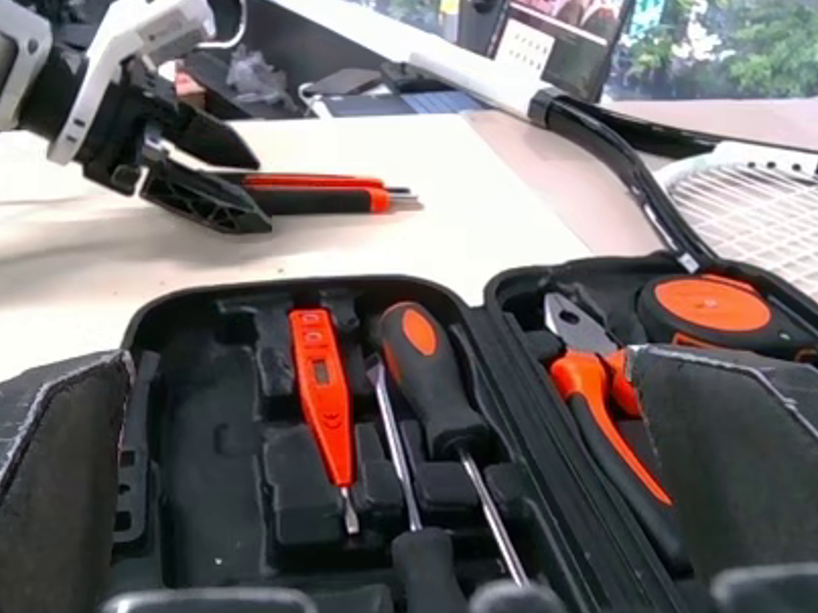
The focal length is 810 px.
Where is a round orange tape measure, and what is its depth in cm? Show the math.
Position in the image: (699, 311)
Edges: (637, 302), (796, 323)
Size in the image = √((796 - 637)² + (323 - 302)²) = 160 px
Real size ≈ 6.3 cm
Distance = focal length · real size / size in the image = 810 · 6.3 / 160 = 31.9 cm
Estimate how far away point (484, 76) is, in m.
0.62
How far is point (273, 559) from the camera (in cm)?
24.2
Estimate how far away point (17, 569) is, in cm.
6.4
